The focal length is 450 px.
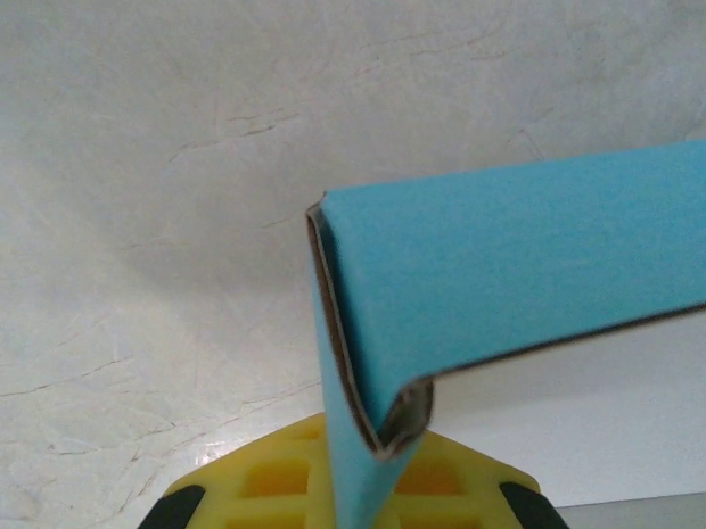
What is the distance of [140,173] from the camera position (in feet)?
0.420

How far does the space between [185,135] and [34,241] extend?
0.053 meters

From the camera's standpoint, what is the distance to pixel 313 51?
0.129 metres

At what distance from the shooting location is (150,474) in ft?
0.466

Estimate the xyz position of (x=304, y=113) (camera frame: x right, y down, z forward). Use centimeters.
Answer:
(-1.4, -4.4, 13.1)

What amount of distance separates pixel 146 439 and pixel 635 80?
19.3 cm

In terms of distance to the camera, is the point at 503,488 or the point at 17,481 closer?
the point at 503,488

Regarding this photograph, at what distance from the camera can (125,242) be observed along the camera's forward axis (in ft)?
0.428

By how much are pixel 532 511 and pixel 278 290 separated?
3.79 inches

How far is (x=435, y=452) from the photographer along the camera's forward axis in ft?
0.237

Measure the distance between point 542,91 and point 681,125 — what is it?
0.163 ft

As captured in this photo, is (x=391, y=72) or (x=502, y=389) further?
(x=502, y=389)

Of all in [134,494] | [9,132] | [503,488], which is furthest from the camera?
[134,494]

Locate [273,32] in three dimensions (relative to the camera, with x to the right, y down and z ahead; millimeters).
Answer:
(-23, -66, 127)

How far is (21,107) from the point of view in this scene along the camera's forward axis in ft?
0.399

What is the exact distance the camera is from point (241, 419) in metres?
0.143

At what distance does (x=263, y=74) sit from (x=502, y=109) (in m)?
0.073

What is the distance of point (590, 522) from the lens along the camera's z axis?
0.176 metres

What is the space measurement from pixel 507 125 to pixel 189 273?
0.108 meters

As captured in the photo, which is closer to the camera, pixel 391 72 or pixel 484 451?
pixel 391 72

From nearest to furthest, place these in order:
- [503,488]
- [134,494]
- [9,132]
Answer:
[503,488] < [9,132] < [134,494]

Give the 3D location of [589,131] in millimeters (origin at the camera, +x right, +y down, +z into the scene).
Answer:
(75, -42, 143)

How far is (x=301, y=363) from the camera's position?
0.468 feet
